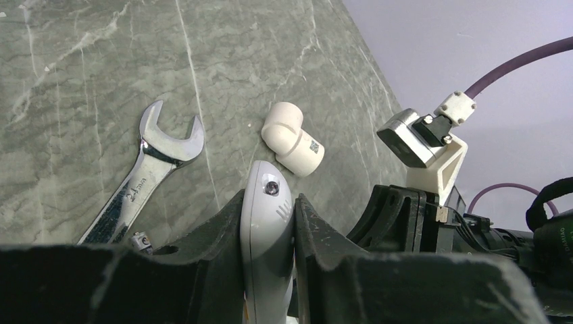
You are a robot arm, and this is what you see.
### Kindly provide the distance between pixel x=123, y=165 and pixel x=484, y=72. Give it in inches. Roughly is fine.
22 inches

### Find the distance between pixel x=123, y=165 and the camera. Give it in inches. Roughly is fine.
7 inches

### If I'm looking through this camera, how far away is pixel x=484, y=72 (inches)? Roughly is fine.
19 inches

### Does pixel x=265, y=102 or pixel x=557, y=114 sit farther from the camera?
Pixel x=557, y=114

### how far pixel x=313, y=157 from pixel x=401, y=153
Give it in inches. Roughly is fine.
3 inches

### How far is pixel x=78, y=181 from me, looking through this camera (inches)? Roughly is fine.
6 inches

### Can you tell how far pixel x=401, y=153 is from the camera (inches)? Roughly is fine.
8 inches

